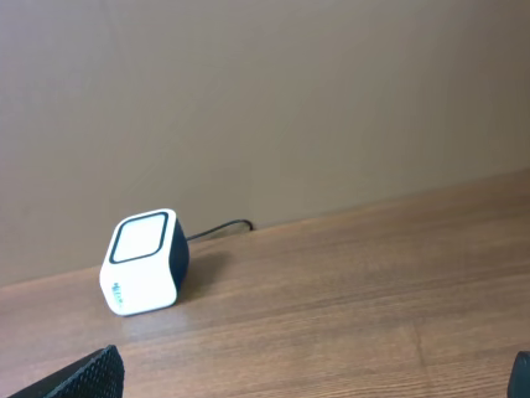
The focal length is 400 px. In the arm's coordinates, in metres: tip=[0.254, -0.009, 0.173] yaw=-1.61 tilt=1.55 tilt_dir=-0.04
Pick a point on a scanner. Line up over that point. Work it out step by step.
Scanner: pixel (145, 262)
Spot straight below the gripper: below the image
Offset right in the image ≈ -0.240 m
Offset up in the image ≈ 0.342 m
Image right, in the arm's axes = (cos(yaw), sin(yaw)) = (cos(-1.61), sin(-1.61)) = (-0.039, -0.999)
Image up, in the arm's axes = (-sin(yaw), cos(yaw)) = (0.999, -0.039)
Move = offset right × image right + offset up × image up = -0.240 × (-0.039, -0.999) + 0.342 × (0.999, -0.039) = (0.351, 0.226) m
New position = tip + move = (0.254, -0.009) + (0.351, 0.226) = (0.605, 0.217) m
Distance to move = √(0.351² + 0.226²) = 0.417 m
Lined up before the move (within 0.02 m)? 0.417 ≥ 0.02, so no
